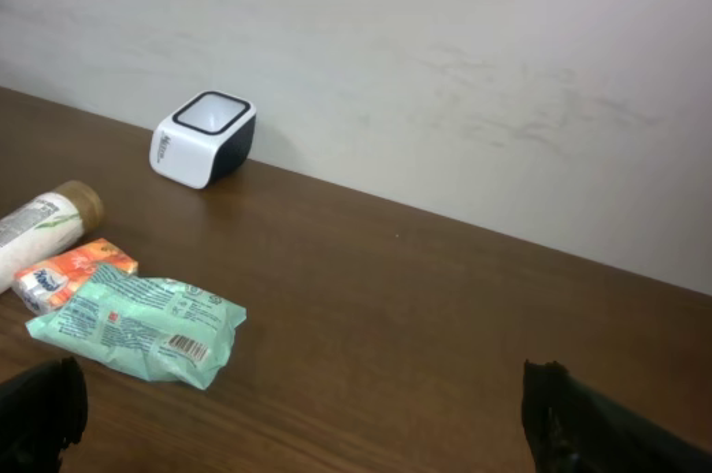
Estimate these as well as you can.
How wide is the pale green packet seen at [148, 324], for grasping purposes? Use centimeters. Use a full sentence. The breadth of the pale green packet seen at [148, 324] is about 6.4 cm.
